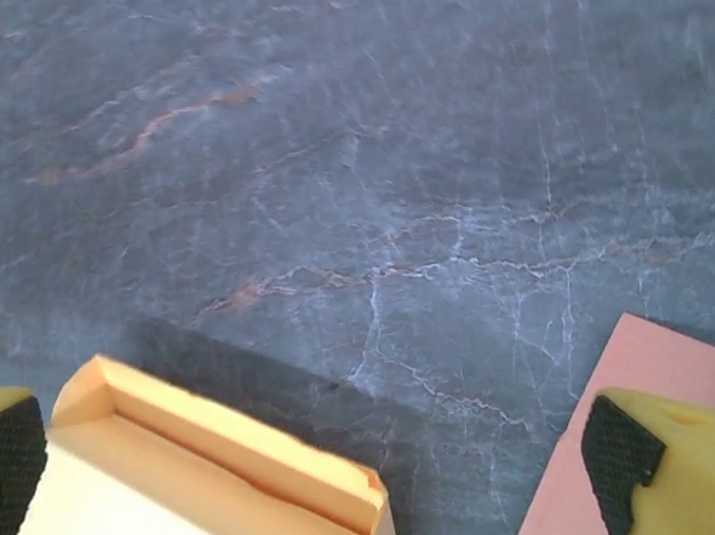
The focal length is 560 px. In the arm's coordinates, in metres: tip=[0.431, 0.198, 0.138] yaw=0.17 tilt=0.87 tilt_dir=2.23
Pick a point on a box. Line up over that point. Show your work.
Box: at (206, 472)
Going straight down, the gripper lands at: (481, 390)
Error right in the picture ≈ -0.106 m
Error up in the picture ≈ -0.033 m
Picture right, in the arm's axes = (cos(yaw), sin(yaw)) = (cos(0.17), sin(0.17)) = (0.986, 0.169)
Picture up, in the arm's axes = (-sin(yaw), cos(yaw)) = (-0.169, 0.986)
Move = error right × picture right + error up × picture up = -0.106 × (0.986, 0.169) + (-0.033) × (-0.169, 0.986) = (-0.099, -0.050) m
New position = tip + move = (0.431, 0.198) + (-0.099, -0.050) = (0.332, 0.148) m
Distance to move = √((-0.099)² + (-0.050)²) = 0.111 m
Lined up before moving (within 0.02 m)? 0.111 ≥ 0.02, so no
